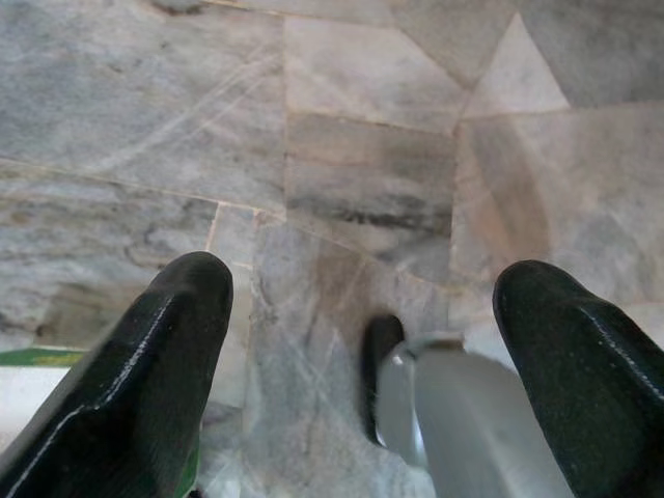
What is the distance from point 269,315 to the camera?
660 millimetres

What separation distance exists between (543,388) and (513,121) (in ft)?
2.235

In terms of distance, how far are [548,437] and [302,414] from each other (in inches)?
24.62

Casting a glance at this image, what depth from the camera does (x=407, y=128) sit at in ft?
2.205

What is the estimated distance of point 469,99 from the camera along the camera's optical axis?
676 millimetres

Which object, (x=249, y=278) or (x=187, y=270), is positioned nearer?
(x=187, y=270)

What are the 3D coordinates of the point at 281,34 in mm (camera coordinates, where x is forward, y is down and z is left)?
(674, -341, 89)

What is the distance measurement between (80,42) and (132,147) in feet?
0.635

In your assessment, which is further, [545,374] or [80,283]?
[80,283]

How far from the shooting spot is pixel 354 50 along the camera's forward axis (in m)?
0.675

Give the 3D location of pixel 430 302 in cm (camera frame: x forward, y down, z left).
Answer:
(66.5, 8.8, -14.6)

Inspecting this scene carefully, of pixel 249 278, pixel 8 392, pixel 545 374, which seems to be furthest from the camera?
pixel 249 278

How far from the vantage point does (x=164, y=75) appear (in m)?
0.673

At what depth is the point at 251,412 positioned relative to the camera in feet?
2.151

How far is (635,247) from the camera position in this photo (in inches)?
26.74

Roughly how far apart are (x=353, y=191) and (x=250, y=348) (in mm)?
294

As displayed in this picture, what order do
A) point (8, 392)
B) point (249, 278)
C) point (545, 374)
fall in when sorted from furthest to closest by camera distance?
point (249, 278) > point (8, 392) > point (545, 374)

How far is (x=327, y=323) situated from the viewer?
2.165 feet

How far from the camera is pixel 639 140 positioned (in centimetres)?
68.0

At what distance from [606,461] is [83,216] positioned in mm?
753

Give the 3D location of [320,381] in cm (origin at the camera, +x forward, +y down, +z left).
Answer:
(65.7, 21.0, 2.7)

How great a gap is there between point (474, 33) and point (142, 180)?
1.913 ft

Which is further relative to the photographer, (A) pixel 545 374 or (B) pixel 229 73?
(B) pixel 229 73
